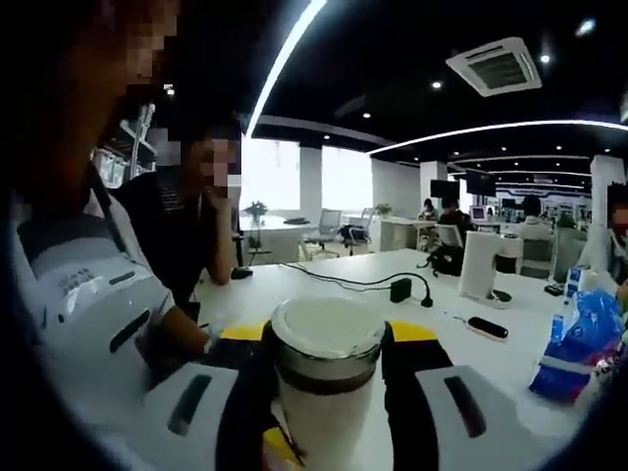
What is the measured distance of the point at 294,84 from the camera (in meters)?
2.815

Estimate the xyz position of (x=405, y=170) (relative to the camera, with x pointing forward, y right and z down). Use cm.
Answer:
(587.3, 247.6, -184.7)

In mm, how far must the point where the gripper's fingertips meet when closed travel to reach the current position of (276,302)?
491

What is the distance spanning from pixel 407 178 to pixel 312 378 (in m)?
6.543

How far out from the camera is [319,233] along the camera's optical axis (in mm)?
3846

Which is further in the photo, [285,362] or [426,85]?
[426,85]

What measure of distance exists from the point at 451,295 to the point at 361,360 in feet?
2.161

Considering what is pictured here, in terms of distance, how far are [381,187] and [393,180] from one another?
0.511 metres

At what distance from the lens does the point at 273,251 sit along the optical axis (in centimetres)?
311.9

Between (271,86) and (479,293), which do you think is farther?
(271,86)

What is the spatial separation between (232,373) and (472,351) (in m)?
0.458

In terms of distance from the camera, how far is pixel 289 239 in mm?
3067

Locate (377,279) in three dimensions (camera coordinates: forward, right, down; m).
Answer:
(0.776, 0.202, 0.192)

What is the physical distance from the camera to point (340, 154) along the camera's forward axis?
18.077 ft

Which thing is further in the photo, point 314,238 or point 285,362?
point 314,238

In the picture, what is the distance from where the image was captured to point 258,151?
4.591 m

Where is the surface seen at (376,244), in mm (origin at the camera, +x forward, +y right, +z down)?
(3971, 995, 289)

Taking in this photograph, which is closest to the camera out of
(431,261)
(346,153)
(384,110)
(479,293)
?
(479,293)

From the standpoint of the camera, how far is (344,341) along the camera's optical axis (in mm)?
84

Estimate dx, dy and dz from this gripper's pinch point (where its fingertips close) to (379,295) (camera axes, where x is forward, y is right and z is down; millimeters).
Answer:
(496, 160, 155)

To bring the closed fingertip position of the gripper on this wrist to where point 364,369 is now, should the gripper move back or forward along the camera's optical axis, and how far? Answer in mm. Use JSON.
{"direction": "back", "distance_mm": 47}

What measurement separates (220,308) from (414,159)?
21.660 feet

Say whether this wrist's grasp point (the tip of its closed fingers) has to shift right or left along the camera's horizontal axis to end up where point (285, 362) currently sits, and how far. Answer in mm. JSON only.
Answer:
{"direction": "left", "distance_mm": 30}

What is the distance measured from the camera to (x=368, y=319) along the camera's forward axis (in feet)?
0.327

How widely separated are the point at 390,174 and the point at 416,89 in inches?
129.29

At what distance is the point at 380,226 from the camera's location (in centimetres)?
392.2

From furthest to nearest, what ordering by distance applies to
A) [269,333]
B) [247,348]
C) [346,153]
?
[346,153] > [269,333] > [247,348]
